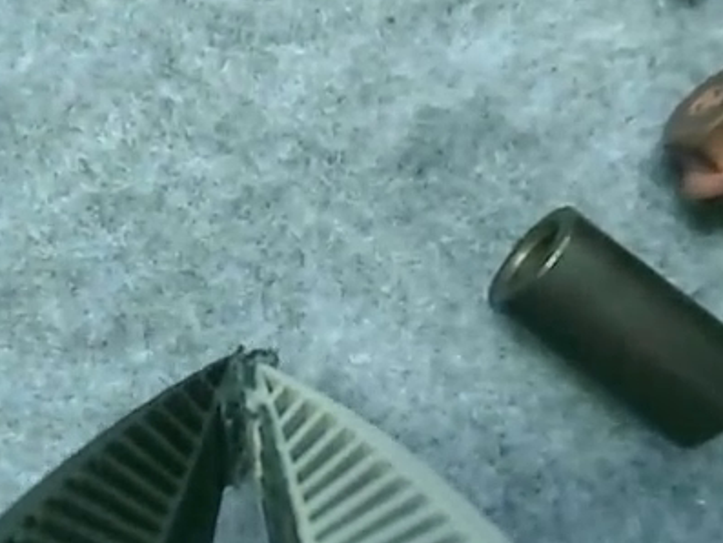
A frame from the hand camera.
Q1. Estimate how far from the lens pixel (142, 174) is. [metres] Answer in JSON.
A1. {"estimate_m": 0.125}

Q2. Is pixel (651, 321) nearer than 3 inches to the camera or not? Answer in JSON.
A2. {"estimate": false}

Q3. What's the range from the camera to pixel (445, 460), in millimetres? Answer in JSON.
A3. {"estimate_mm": 133}

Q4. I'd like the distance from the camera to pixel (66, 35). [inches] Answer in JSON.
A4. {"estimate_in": 4.8}

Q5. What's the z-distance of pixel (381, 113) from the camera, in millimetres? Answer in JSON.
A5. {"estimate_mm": 123}

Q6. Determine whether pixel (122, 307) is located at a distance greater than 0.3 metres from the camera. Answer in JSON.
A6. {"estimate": false}

